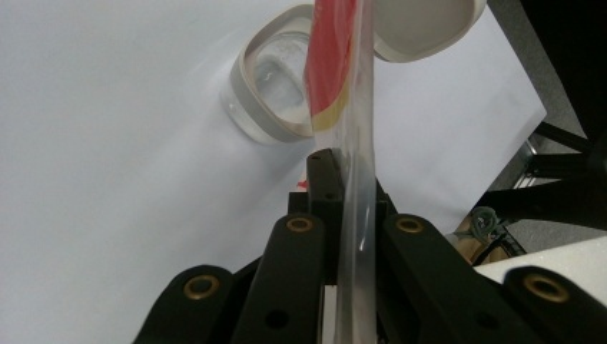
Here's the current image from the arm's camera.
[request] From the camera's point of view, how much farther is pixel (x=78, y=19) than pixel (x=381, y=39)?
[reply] Approximately 1.3 inches
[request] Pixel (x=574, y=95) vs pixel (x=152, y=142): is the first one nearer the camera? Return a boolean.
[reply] False
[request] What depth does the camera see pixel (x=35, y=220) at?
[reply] Approximately 9.0 inches
